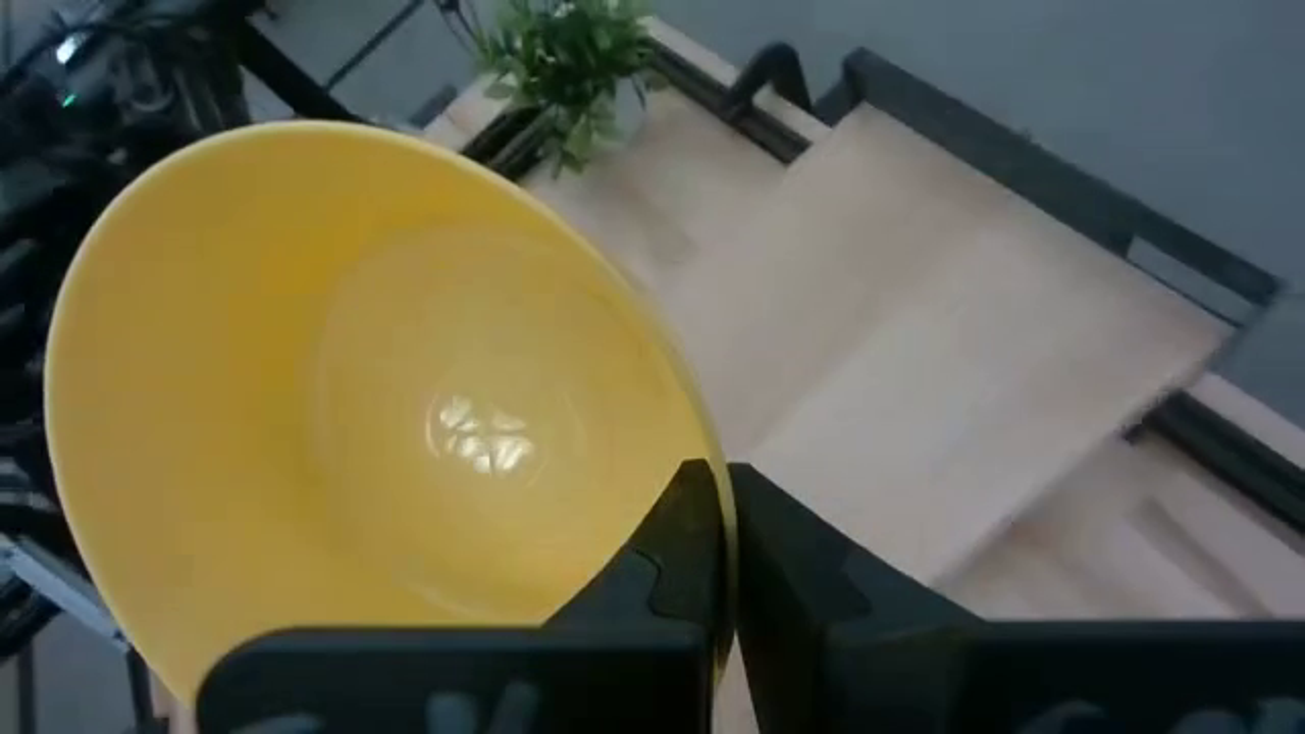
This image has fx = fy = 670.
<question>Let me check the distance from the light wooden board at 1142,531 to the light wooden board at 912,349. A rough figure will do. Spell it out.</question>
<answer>Nineteen centimetres.</answer>
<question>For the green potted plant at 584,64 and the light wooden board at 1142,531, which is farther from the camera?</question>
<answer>The green potted plant.</answer>
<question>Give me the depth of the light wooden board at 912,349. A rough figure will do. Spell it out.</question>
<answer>Twenty-nine centimetres.</answer>
